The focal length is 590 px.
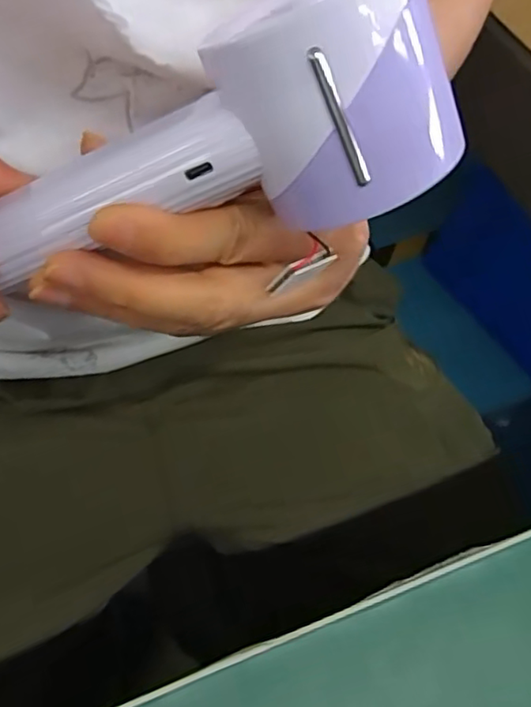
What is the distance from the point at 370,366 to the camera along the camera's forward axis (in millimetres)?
384

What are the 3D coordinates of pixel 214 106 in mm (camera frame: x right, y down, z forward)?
(-16, -76, 177)

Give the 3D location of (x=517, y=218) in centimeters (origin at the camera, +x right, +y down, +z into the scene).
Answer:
(44.1, -23.7, 105.5)

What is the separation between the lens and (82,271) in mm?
189

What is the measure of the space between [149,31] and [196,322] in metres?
0.103

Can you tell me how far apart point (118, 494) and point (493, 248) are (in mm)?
936

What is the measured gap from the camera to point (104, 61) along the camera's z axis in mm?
231

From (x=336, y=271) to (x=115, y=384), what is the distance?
0.546 feet

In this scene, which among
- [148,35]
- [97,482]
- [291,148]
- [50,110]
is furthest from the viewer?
[97,482]

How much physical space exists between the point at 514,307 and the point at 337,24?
3.328 ft

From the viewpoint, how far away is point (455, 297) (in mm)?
1146

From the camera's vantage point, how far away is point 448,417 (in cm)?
39.8

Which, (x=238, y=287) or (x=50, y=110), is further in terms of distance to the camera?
(x=50, y=110)

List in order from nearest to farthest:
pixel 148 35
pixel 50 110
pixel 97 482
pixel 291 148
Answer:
1. pixel 291 148
2. pixel 148 35
3. pixel 50 110
4. pixel 97 482

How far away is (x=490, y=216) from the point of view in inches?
43.00

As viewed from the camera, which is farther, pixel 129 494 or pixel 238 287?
pixel 129 494

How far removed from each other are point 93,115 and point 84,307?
0.091m

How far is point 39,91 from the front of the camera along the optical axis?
0.224 metres

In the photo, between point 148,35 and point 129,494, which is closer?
point 148,35

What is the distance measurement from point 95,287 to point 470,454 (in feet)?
0.952

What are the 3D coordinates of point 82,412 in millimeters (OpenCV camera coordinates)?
(-112, 36, 357)

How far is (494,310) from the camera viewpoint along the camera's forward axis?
1093mm

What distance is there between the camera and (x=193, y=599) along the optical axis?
2.238 ft
